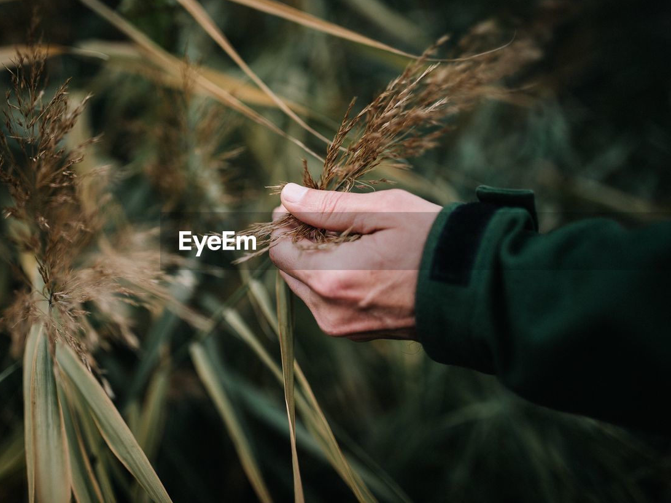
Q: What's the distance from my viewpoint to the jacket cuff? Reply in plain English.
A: From the look of it, the jacket cuff is 13.0 inches from the camera.
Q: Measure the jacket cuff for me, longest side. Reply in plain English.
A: The object referred to as the jacket cuff is roughly 4.8 inches long.
